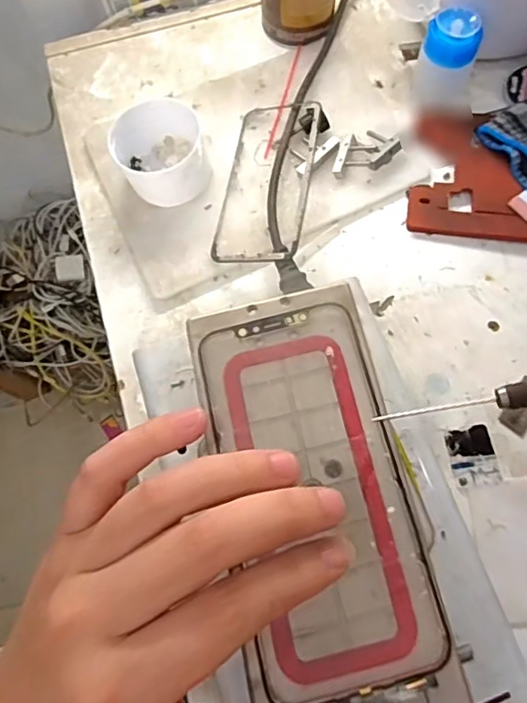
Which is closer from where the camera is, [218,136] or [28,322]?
[218,136]

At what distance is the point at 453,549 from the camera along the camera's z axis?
283 millimetres

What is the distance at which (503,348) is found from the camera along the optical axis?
391 millimetres

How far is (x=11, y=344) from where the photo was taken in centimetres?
93.1

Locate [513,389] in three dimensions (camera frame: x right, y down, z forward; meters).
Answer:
(0.098, 0.014, 0.220)

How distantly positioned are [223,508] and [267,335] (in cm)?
7.8

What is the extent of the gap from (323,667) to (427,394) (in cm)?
21.2

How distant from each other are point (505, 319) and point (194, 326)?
0.817 ft

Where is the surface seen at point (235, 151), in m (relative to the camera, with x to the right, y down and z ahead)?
(-0.022, -0.163, 0.438)

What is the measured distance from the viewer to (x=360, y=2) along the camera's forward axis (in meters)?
0.484

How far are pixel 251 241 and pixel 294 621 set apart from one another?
0.864 ft

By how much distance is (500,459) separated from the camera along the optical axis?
1.223ft

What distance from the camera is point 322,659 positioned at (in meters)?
0.215

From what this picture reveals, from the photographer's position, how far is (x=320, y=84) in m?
0.447

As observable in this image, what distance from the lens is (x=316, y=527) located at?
20.5cm

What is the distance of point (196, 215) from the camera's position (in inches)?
16.73

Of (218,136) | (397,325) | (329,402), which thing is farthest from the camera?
(218,136)

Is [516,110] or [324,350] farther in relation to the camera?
[516,110]

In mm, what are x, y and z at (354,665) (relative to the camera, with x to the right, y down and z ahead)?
(33, 108, 213)

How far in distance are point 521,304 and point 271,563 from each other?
288mm

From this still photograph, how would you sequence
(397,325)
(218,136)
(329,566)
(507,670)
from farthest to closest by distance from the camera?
(218,136) > (397,325) > (507,670) > (329,566)

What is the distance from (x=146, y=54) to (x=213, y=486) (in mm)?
421

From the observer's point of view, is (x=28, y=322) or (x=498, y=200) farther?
(x=28, y=322)
